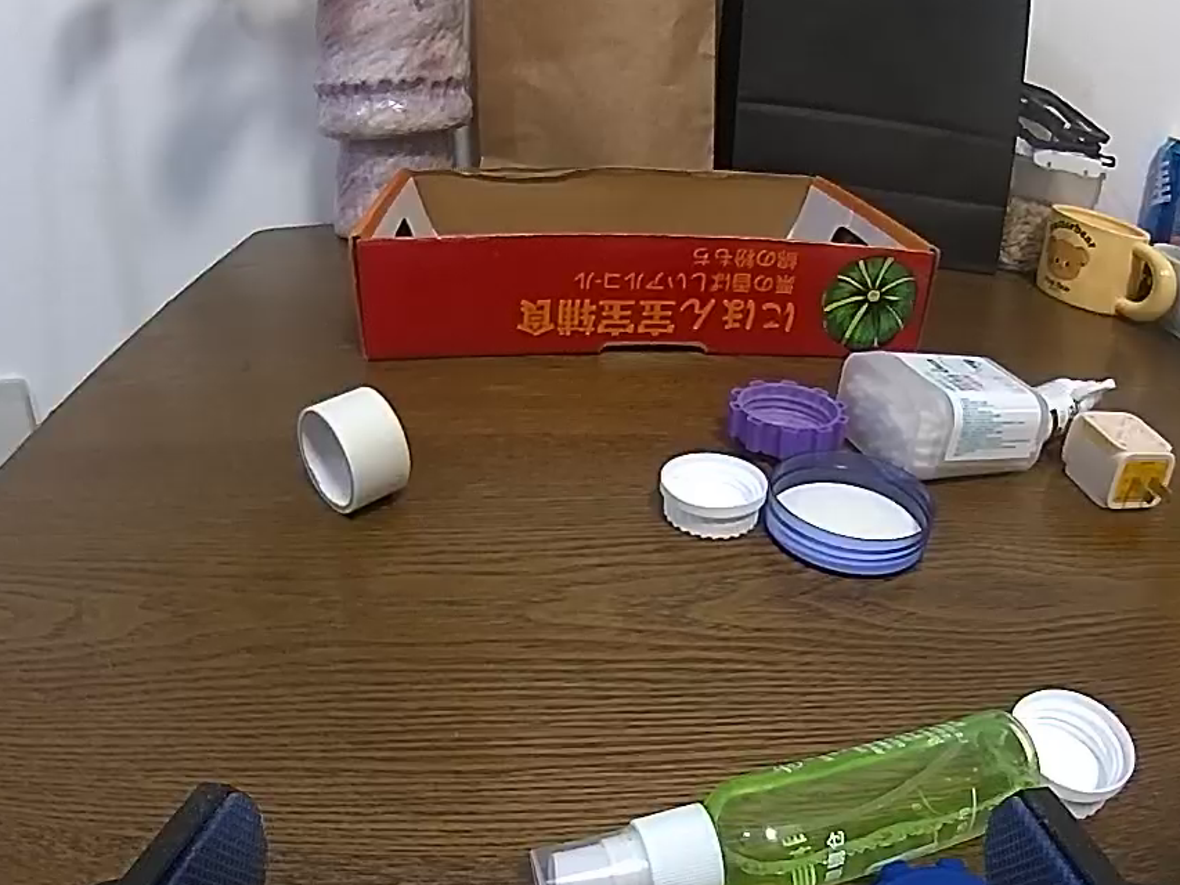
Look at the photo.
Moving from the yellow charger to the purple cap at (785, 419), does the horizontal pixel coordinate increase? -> no
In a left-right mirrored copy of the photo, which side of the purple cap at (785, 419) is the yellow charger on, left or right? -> left
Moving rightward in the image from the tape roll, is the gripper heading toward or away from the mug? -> toward
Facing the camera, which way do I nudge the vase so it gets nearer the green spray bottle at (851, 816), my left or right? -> left
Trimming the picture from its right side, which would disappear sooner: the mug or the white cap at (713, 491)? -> the mug
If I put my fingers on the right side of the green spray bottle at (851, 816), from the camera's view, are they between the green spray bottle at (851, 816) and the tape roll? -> no
